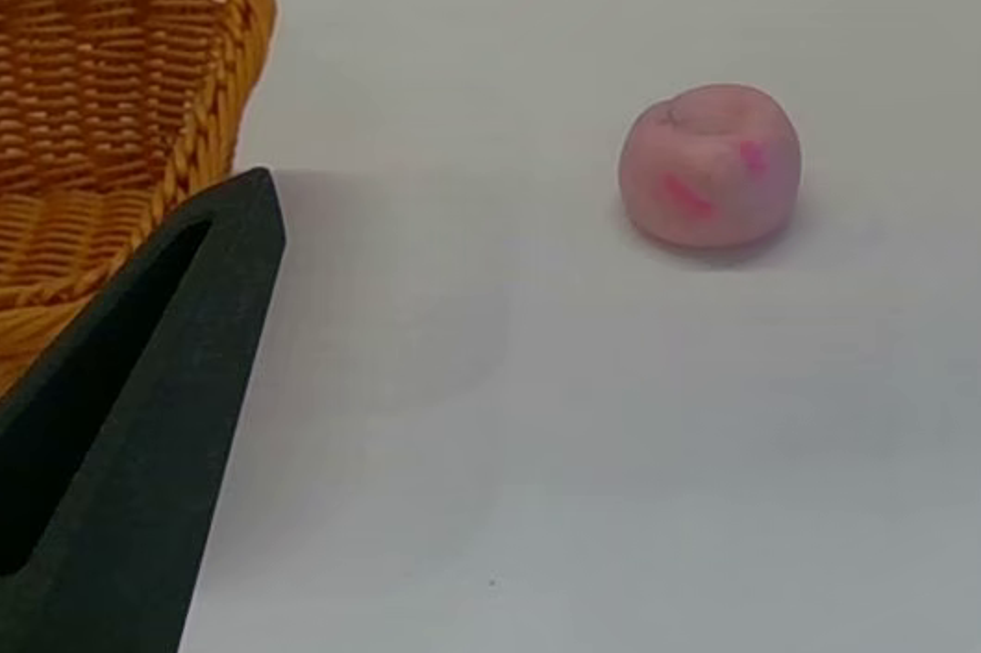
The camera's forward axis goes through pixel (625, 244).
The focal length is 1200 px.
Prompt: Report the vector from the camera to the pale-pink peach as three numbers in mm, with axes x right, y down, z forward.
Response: (27, -32, 393)

